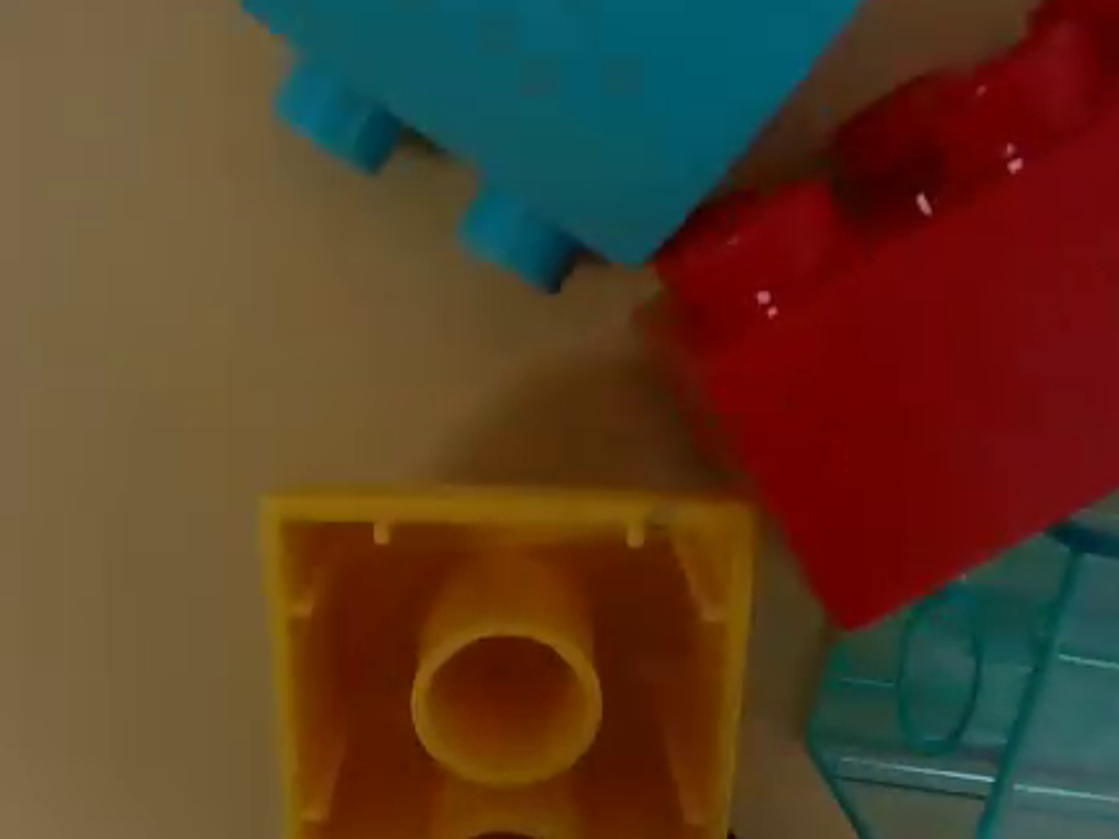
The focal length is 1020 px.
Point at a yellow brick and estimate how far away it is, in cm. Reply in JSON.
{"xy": [504, 798], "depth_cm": 7.3}
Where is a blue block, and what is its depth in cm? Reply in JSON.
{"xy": [556, 16], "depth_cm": 6.2}
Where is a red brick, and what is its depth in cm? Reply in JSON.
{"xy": [1024, 279], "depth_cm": 6.0}
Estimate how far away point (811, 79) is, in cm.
8.4
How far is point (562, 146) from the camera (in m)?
0.066
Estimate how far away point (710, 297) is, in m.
0.065
